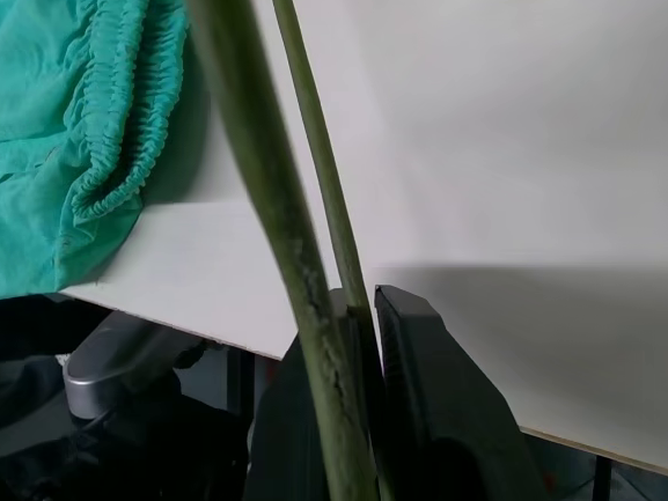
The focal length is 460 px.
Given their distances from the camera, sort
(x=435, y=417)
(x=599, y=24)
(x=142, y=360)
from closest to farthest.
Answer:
1. (x=435, y=417)
2. (x=599, y=24)
3. (x=142, y=360)

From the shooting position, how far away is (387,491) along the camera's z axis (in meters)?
0.07

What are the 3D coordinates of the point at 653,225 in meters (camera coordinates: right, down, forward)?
(0.062, -0.005, 0.090)

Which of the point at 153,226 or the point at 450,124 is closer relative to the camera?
the point at 450,124

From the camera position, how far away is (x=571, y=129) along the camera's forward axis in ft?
0.31

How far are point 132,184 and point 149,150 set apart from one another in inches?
0.55

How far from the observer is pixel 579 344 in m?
0.10

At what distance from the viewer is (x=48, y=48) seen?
169 millimetres

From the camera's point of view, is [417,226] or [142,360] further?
[142,360]

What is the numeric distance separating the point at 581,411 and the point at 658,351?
1.9 centimetres

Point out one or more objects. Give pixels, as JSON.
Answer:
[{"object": "wire", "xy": [264, 201]}]

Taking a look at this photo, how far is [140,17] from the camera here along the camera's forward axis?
0.14 metres

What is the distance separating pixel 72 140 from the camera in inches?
6.34

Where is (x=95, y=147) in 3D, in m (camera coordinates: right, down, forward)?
(-0.081, -0.035, 0.151)

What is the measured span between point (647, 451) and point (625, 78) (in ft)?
0.24

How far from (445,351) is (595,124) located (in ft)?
0.19

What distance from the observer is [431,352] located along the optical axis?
2.78 inches

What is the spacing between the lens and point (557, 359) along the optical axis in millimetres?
100
